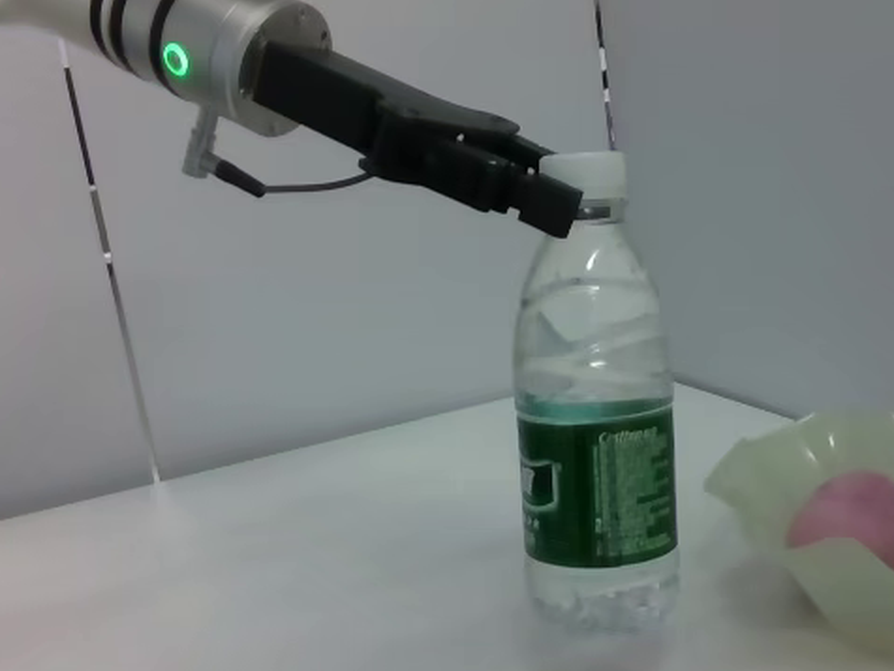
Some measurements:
Width across the bottle at pixel (590, 348), please. 6.2 cm
Determine the length of the bottle at pixel (590, 348). 18.8 cm
